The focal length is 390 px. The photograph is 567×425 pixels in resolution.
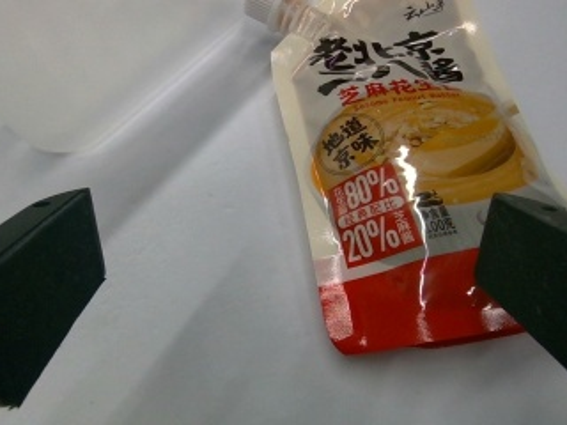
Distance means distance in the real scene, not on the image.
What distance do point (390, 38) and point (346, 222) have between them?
0.10 m

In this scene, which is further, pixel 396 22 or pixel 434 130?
pixel 396 22

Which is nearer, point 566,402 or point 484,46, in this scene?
point 566,402

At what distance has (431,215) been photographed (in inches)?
4.62

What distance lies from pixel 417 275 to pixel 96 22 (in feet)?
0.45

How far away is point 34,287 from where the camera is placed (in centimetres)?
6.5

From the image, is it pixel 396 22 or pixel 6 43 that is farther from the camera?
pixel 396 22

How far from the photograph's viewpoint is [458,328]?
10.8 cm

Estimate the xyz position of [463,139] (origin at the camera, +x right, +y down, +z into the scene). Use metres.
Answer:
(0.060, -0.025, 0.132)

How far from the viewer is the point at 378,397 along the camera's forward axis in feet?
0.37

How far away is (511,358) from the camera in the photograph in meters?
0.12

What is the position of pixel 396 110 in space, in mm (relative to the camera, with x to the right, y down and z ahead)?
(40, -36, 139)

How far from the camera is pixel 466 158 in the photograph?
128 millimetres

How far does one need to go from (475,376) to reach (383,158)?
0.07m

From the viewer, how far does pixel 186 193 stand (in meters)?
0.15

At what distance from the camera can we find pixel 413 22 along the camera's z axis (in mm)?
176

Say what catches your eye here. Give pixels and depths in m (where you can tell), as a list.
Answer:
- white counter (197, 293): 0.132 m
- clear plastic container (66, 73)

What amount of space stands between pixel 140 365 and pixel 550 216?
0.12 meters
